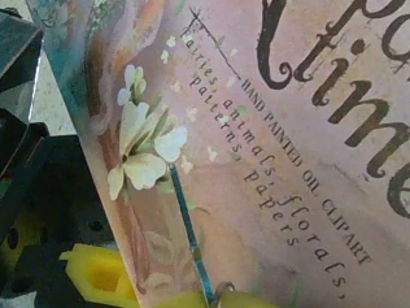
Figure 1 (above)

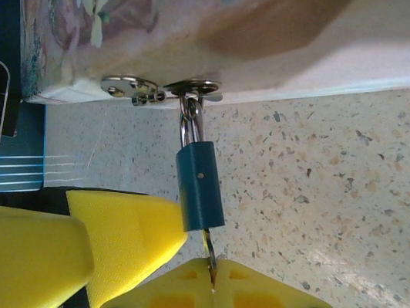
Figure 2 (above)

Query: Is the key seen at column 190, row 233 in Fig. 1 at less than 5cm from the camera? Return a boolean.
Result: false
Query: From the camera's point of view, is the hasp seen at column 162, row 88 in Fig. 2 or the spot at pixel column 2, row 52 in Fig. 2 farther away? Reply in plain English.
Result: The spot at pixel column 2, row 52 in Fig. 2 is the more distant one.
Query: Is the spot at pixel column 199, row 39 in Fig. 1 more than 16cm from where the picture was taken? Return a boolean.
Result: false
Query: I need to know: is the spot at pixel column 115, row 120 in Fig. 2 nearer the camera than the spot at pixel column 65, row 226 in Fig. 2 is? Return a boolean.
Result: false
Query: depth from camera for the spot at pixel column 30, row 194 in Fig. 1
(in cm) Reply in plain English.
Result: I'd say 17.1cm.
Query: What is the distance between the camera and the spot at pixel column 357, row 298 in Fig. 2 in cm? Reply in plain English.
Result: I'd say 10.8cm.
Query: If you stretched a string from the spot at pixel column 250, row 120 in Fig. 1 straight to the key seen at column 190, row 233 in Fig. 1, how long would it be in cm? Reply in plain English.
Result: About 3.1cm.
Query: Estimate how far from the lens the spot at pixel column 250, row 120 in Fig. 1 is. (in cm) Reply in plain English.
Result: Estimated at 10.6cm.
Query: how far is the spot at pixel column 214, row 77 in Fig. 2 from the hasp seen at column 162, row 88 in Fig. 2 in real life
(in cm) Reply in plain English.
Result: About 1.7cm.
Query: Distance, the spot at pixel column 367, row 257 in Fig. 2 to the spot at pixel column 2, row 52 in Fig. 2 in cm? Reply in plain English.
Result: Somewhere around 66.7cm.
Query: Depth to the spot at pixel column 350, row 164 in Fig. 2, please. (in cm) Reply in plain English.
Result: Its depth is about 11.0cm.
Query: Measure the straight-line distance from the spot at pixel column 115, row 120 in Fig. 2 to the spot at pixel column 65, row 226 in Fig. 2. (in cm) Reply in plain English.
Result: That's roughly 23.5cm.
